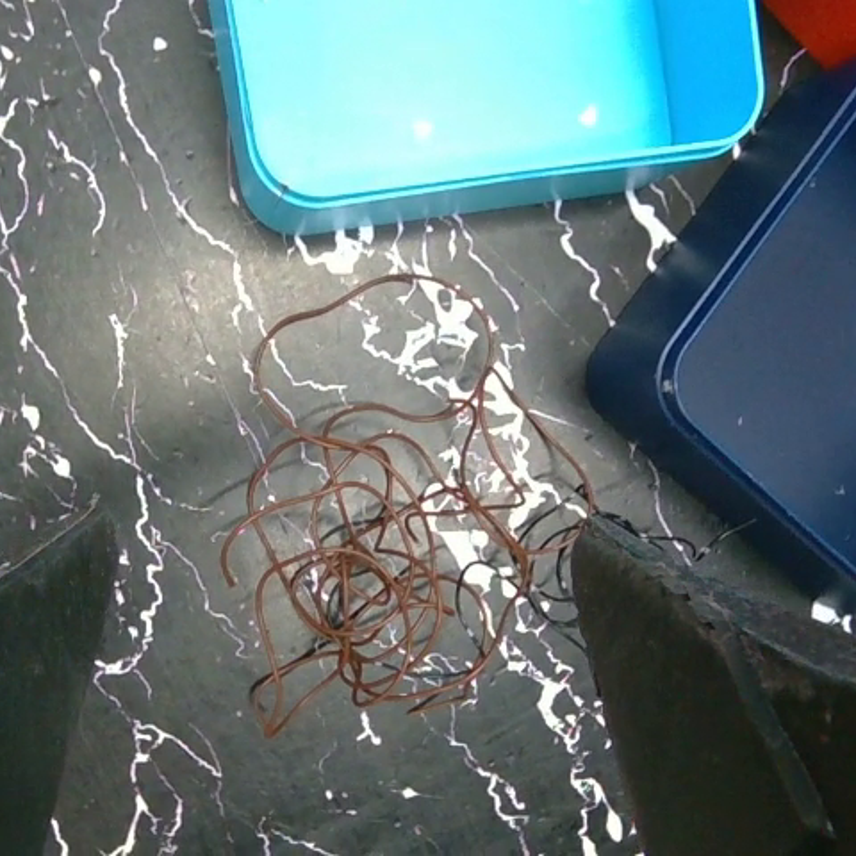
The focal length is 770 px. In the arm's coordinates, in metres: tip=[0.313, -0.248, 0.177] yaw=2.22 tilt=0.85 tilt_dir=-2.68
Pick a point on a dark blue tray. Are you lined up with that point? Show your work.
Dark blue tray: at (855, 361)
Spot straight below the gripper: (261, 461)
Gap right in the image: about 0.270 m
Gap up in the image: about 0.042 m
Image right, in the arm's axes = (cos(yaw), sin(yaw)) = (cos(2.22), sin(2.22)) = (-0.605, 0.797)
Image up, in the arm's axes = (-sin(yaw), cos(yaw)) = (-0.797, -0.605)
Move = gap right * image right + gap up * image up = 0.270 * (-0.605, 0.797) + 0.042 * (-0.797, -0.605) = (-0.197, 0.190) m
Goal = tip + move = (0.313, -0.248) + (-0.197, 0.190) = (0.116, -0.058) m
Distance to move = sqrt((-0.197)^2 + 0.190^2) = 0.274 m
Lined up (within 0.02 m)? 0.274 >= 0.02, so no
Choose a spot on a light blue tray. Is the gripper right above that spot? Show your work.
Light blue tray: at (423, 107)
Spot straight below the gripper: (261, 461)
Gap right in the image: about 0.064 m
Gap up in the image: about 0.140 m
Image right, in the arm's axes = (cos(yaw), sin(yaw)) = (cos(2.22), sin(2.22)) = (-0.605, 0.797)
Image up, in the arm's axes = (-sin(yaw), cos(yaw)) = (-0.797, -0.605)
Move = gap right * image right + gap up * image up = 0.064 * (-0.605, 0.797) + 0.140 * (-0.797, -0.605) = (-0.150, -0.034) m
Goal = tip + move = (0.313, -0.248) + (-0.150, -0.034) = (0.163, -0.282) m
Distance to move = sqrt((-0.150)^2 + (-0.034)^2) = 0.154 m
Lined up (within 0.02 m)? 0.154 >= 0.02, so no
